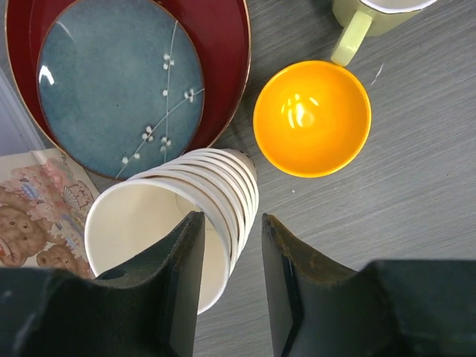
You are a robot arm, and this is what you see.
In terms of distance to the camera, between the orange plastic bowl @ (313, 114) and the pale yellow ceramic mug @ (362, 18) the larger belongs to the orange plastic bowl.
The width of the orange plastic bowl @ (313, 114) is 11.0 centimeters.
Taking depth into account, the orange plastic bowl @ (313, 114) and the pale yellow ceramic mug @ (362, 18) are 10.8 centimeters apart.
